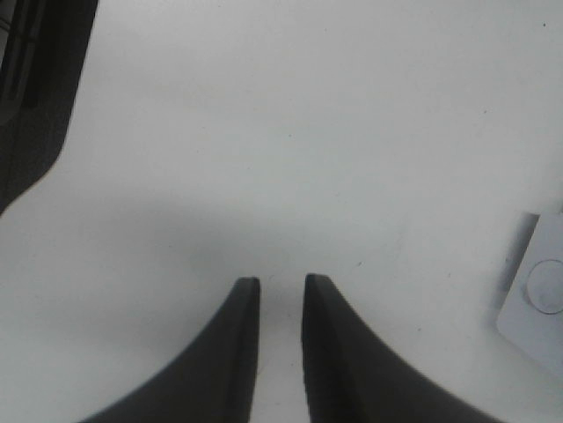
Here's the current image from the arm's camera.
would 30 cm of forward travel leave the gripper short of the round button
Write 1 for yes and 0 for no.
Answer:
0
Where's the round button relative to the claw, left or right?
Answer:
Right.
